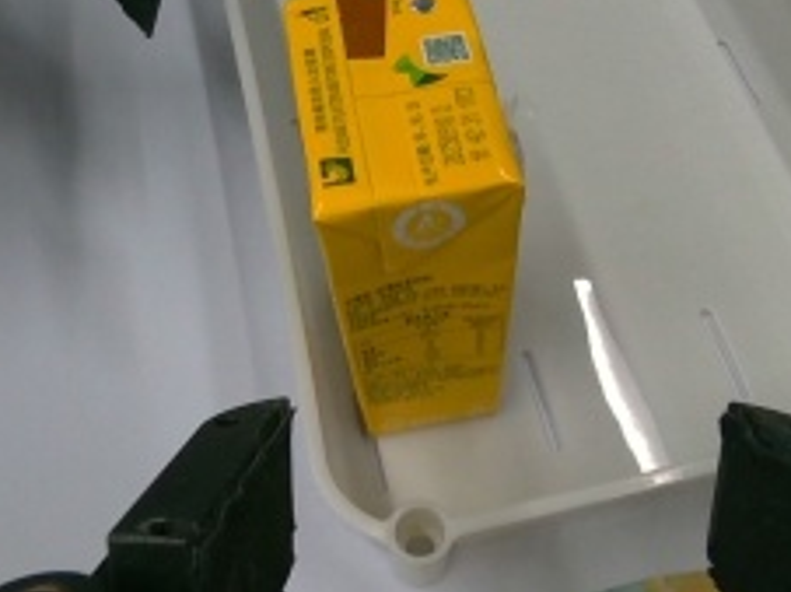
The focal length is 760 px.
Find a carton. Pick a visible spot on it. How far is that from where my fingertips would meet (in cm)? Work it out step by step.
Where the fingertips would meet: pixel (489, 440), depth ~ 11.2 cm
Carton: pixel (407, 204), depth ~ 14.5 cm
Ahead = object depth - fingertip depth = 14.5 - 11.2 = 3.3 cm
Right of the fingertips ~ -1.3 cm
Down from the fingertips ~ -4.3 cm
Distance = sqrt(ahead**2 + right**2 + down**2) = sqrt(3.3**2 + (-1.3)**2 + (-4.3)**2) = 5.6 cm
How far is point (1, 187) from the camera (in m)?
0.282
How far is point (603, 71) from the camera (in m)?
0.306
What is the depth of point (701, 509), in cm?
23.0
